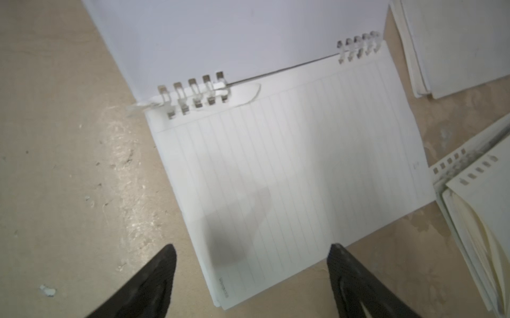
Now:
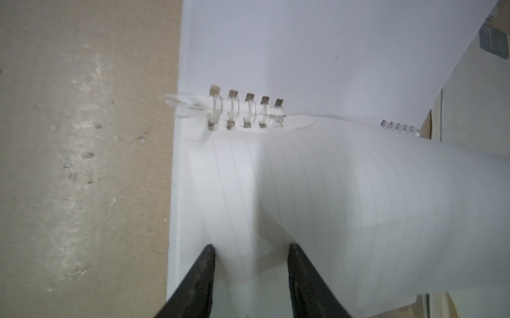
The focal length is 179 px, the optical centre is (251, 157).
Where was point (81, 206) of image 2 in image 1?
[105, 223]
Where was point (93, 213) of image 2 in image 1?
[115, 225]
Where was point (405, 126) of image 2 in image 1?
[365, 53]
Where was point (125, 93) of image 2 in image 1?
[106, 132]
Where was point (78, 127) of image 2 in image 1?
[85, 169]
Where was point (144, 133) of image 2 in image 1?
[129, 156]
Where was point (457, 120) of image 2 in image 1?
[429, 19]
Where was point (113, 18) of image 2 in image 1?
[79, 82]
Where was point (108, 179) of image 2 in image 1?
[117, 198]
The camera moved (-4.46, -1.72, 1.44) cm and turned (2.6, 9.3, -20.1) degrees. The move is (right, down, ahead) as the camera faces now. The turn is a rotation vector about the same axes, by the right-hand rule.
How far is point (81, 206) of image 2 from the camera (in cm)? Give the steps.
Match in image 1: (105, 223)
Lens distortion: small
With the camera's turn undone = (105, 223) rotated by (-2.6, -9.3, 20.1) degrees = (27, 174)
Parallax in x = 27 − 81 = -54 px
Pixels from centre = 27 − 251 = -224 px
Depth = (focal length × move right − pixels from centre × move ahead) ÷ parallax = (179 × (-4.46) − (-224) × 1.44) ÷ (-54) = (-798.34 − (-322.56)) ÷ (-54) = -475.78 ÷ (-54) = 8.8 cm
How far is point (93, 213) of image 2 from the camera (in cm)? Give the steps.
Match in image 1: (115, 225)
Lens distortion: small
With the camera's turn undone = (115, 225) rotated by (-2.6, -9.3, 20.1) degrees = (39, 180)
Parallax in x = 39 − 93 = -54 px
Pixels from centre = 39 − 251 = -212 px
Depth = (focal length × move right − pixels from centre × move ahead) ÷ parallax = (179 × (-4.46) − (-212) × 1.44) ÷ (-54) = (-798.34 − (-305.28)) ÷ (-54) = -493.06 ÷ (-54) = 9.1 cm
